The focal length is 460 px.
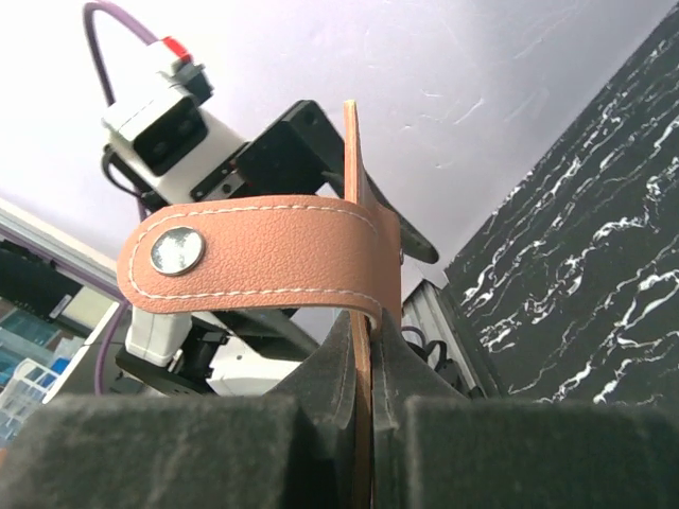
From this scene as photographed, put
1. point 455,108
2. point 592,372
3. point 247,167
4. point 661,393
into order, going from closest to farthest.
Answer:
point 247,167
point 661,393
point 592,372
point 455,108

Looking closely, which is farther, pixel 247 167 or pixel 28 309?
pixel 28 309

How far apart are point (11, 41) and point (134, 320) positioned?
0.427 m

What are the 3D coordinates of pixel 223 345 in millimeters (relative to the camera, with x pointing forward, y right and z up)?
(592, -146, -115)

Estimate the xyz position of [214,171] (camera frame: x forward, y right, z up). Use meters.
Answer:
(0.285, -0.075, 0.050)

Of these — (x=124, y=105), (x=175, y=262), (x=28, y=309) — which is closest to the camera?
(x=175, y=262)

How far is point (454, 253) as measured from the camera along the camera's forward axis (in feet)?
2.645

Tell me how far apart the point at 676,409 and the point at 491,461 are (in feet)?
1.358

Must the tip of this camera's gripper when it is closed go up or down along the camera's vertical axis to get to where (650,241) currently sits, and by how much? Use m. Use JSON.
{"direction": "up", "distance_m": 0.034}

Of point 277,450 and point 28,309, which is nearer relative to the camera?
point 277,450

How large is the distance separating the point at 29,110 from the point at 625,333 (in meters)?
0.802

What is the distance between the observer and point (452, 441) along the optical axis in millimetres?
31

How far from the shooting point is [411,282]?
2.721 feet

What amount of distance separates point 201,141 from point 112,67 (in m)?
0.474

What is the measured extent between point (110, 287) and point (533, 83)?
0.741 meters

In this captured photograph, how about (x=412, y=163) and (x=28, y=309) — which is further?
(x=28, y=309)

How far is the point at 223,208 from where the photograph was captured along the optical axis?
3.37 inches

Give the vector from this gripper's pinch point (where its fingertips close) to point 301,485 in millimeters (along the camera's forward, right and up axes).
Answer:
(-105, -12, -2)

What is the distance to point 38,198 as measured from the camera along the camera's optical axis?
72.8 cm

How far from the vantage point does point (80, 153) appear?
0.703 meters

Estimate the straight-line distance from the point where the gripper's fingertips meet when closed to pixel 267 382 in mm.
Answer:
419

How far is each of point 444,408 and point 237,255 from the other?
0.188 ft

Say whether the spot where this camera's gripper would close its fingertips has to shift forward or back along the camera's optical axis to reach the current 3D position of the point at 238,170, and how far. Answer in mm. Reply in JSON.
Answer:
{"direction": "forward", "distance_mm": 131}

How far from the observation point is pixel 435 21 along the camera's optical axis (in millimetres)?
660

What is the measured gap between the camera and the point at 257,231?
0.084 metres

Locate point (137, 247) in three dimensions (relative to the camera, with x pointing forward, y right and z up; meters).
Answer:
(0.083, -0.035, 0.001)

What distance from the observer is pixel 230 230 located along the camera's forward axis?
0.084 m
